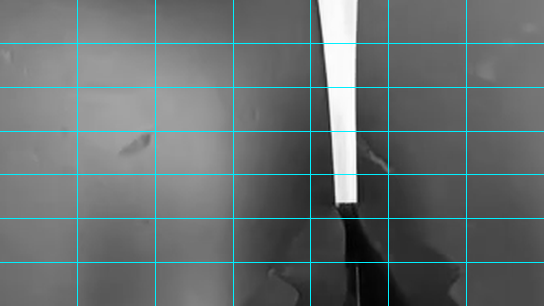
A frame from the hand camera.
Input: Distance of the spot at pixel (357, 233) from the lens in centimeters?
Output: 9.1
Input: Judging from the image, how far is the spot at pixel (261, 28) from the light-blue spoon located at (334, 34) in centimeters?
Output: 1.7
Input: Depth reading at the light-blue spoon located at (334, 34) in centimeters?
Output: 11.9
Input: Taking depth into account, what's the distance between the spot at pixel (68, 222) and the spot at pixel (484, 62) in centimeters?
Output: 10.3
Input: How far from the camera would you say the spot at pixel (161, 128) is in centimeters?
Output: 12.3
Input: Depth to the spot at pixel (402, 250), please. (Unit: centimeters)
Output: 8.2
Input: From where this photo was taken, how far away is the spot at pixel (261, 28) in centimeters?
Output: 12.0
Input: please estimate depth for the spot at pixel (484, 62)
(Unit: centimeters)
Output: 11.8
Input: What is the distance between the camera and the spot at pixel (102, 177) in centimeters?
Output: 12.4
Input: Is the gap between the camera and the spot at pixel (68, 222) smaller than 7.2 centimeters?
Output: no
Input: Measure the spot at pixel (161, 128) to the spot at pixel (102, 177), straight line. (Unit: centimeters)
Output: 1.8
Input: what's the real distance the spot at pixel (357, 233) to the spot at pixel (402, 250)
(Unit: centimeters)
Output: 1.1
